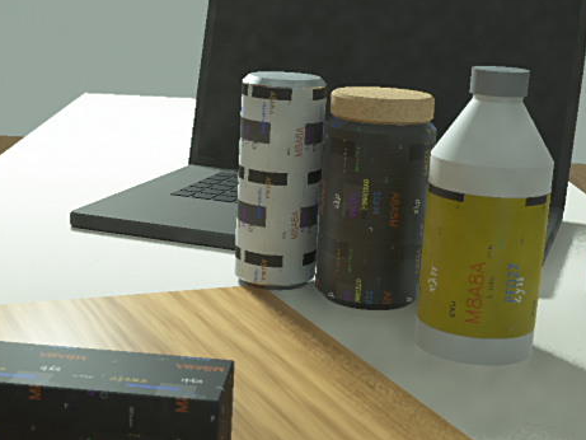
the can at column 279, row 179 ↔ the box at column 27, row 407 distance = 290 mm.
lens-to-spot at pixel column 559, row 117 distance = 935 mm.
the can at column 279, row 179/the box at column 27, row 407 farther from lens = The can.
